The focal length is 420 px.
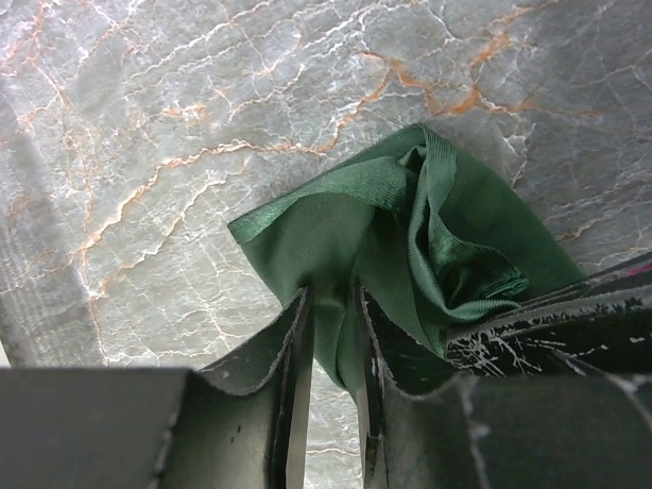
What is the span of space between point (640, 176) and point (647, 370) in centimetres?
7.0

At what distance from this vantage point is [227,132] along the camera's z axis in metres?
0.158

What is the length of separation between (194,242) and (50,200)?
0.077 m

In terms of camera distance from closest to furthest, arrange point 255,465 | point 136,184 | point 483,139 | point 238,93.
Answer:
point 255,465 → point 483,139 → point 238,93 → point 136,184

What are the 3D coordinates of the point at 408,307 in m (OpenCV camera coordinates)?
(0.027, 0.020, 0.135)

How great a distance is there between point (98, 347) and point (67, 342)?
2.0 cm

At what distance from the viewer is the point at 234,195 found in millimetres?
164

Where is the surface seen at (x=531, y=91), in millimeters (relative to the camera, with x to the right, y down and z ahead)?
(62, -46, 123)

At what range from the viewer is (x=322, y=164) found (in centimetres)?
15.0

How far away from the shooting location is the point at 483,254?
12.0 cm

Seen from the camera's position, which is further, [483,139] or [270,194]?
[270,194]

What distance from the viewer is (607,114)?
0.390ft

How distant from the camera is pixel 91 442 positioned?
0.031 metres

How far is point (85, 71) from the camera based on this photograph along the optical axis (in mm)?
170

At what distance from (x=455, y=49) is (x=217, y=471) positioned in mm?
128

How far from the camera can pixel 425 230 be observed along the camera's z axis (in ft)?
0.399

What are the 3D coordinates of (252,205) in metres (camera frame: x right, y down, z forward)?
(-0.029, -0.015, 0.163)

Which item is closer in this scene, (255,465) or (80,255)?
(255,465)

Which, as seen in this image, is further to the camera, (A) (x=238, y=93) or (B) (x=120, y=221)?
(B) (x=120, y=221)

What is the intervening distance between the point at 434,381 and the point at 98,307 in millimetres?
185

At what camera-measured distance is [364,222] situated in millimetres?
134

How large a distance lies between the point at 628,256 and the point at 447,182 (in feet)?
0.209

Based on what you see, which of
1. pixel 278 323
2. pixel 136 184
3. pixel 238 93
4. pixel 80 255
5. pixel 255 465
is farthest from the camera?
pixel 80 255
